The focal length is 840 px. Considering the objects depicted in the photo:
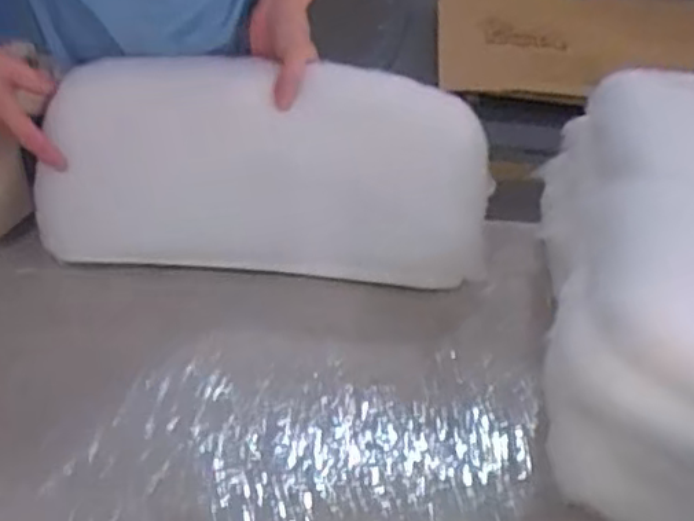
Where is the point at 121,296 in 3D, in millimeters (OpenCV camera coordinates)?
(-245, 39, 905)

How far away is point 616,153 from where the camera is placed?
78.0 centimetres

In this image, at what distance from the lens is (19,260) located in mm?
931

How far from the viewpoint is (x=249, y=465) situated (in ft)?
2.452

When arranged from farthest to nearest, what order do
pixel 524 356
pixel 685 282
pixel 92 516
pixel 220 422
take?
pixel 524 356
pixel 220 422
pixel 92 516
pixel 685 282

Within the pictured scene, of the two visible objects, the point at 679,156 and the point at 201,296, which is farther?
the point at 201,296

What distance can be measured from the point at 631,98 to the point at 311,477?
47.0cm

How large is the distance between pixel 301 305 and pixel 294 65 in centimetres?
25.7

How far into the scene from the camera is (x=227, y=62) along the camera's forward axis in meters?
0.896

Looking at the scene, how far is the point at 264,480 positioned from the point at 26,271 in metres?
0.380

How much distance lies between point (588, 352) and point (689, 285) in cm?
8.4

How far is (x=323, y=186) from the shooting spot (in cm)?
92.8

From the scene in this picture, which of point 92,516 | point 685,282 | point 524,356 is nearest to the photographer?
point 685,282

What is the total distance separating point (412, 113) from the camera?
916mm

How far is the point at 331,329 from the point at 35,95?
1.303ft

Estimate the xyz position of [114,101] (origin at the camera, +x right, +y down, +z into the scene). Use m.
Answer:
(-0.244, -0.167, 0.872)

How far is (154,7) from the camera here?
88.3 cm

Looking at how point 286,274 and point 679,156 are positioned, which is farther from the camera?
point 286,274

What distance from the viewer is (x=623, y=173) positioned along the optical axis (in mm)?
753

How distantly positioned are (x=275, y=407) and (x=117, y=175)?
31.4cm

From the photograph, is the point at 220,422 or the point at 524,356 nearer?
the point at 220,422

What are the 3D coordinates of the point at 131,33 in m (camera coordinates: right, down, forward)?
(-0.236, -0.247, 0.909)

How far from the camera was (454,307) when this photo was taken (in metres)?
0.902
